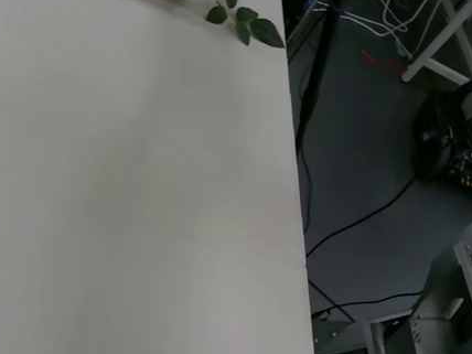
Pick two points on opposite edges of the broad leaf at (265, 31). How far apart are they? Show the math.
Actual span ≈ 6.5 cm
Opposite edges: (250, 24), (282, 39)
Span in the image = √((282 − 250)² + (39 − 24)²) = 35 px
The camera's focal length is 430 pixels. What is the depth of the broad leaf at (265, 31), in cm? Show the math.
Depth = focal length × actual span ÷ span in the image = 430 × 6.5 ÷ 35 = 79.9 cm
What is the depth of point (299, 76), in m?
2.14
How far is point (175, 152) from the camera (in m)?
0.54
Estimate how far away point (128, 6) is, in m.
0.67
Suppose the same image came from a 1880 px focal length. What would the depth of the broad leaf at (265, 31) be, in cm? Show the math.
Depth = focal length × actual span ÷ span in the image = 1880 × 6.5 ÷ 35 = 349.1 cm
